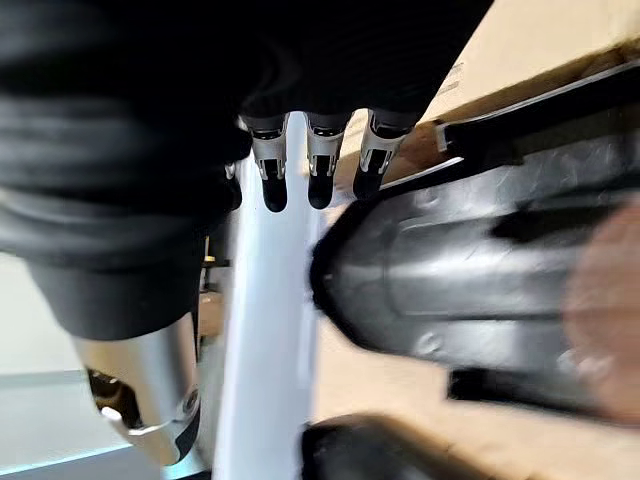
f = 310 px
The depth at the spot at (185,256) is 7cm.
In camera coordinates, the spot at (605,285) has a depth of 15cm.
The depth of the spot at (583,265) is 15cm.
From the viewpoint of this photo, the spot at (537,407) is 16cm away.
The spot at (617,142) has a depth from the camera of 15cm.
The estimated depth of the spot at (601,323) from the camera is 15cm.
Relative to the camera, the spot at (592,225) sits at a depth of 15cm.
The Euclidean distance from the spot at (601,323) to the spot at (605,285) measures 2cm.
